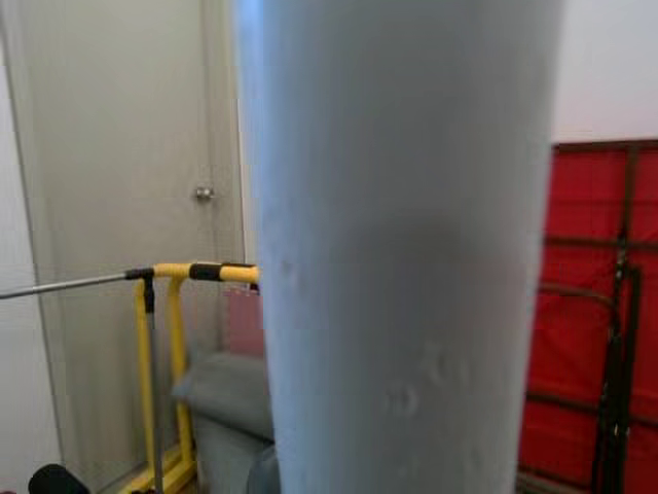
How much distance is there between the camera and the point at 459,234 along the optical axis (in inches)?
1.53

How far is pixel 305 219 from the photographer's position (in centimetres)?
4.2

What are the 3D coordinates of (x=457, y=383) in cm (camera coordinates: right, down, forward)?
(1.3, 1.4, 4.3)

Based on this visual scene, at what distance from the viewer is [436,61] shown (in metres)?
0.035

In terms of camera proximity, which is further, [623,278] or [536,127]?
[623,278]

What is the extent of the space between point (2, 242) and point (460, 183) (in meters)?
1.128

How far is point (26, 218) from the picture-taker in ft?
3.027

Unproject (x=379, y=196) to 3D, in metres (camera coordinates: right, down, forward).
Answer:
(0.005, -0.004, 0.038)

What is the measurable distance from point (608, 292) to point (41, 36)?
4.508 ft

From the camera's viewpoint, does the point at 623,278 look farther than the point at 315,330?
Yes

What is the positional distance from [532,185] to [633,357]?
44.45 inches

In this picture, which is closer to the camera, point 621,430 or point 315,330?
point 315,330

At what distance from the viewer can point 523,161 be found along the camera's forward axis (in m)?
0.039

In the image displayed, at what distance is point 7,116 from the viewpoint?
87.3 cm

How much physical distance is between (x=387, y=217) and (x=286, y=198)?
1.1 centimetres

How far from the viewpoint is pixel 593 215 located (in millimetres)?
915

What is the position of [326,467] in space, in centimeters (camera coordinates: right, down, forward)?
(0.0, 2.6, 4.9)

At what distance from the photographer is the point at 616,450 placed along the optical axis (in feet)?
3.128

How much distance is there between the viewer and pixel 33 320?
965mm

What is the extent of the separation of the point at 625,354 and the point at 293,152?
114.3 centimetres
